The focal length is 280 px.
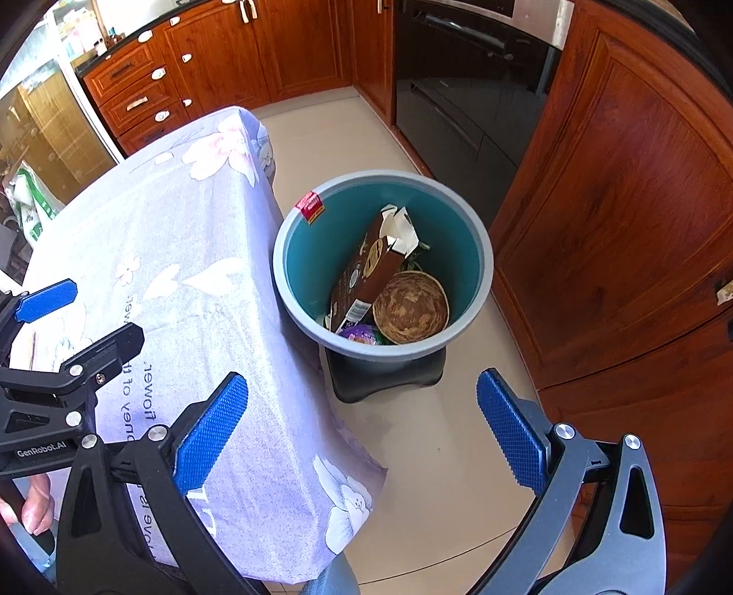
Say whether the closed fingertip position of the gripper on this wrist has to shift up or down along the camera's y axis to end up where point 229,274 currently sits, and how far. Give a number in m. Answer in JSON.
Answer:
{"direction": "up", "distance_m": 0.054}

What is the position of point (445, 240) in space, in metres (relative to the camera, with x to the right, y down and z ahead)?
(0.113, -0.073, 0.364)

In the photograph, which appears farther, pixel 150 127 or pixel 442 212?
pixel 150 127

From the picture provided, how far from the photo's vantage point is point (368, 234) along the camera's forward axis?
39.4 cm

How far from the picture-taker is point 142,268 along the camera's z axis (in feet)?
0.760

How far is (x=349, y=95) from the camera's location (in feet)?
3.873

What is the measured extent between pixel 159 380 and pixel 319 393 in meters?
0.215

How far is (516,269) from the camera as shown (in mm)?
527

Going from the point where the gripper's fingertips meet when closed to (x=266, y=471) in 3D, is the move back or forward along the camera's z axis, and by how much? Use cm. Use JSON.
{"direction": "forward", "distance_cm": 2.6}

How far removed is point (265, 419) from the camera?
171 mm

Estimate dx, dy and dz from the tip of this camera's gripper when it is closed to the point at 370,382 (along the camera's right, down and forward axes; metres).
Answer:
(0.016, 0.149, 0.449)

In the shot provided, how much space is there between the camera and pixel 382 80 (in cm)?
80.4

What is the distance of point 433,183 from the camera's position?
323 mm

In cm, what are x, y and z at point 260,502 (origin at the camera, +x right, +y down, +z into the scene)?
(-6.9, 14.2, 14.5)

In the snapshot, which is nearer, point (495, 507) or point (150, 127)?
point (495, 507)

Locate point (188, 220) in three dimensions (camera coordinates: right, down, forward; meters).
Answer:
(-0.186, -0.080, 0.254)

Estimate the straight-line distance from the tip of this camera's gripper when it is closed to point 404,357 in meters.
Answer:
0.124

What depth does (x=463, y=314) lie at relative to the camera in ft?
0.823

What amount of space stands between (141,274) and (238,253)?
12.4 centimetres

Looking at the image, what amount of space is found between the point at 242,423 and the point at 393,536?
0.602 m

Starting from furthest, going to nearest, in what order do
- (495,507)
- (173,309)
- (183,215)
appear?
1. (495,507)
2. (183,215)
3. (173,309)

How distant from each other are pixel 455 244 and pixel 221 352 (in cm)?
29.5

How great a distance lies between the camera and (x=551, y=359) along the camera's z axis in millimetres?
469

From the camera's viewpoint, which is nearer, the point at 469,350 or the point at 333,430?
the point at 333,430

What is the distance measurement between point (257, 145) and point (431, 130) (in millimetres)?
479

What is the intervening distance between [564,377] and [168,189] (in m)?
0.730

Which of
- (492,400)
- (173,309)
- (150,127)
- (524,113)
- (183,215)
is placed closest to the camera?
(492,400)
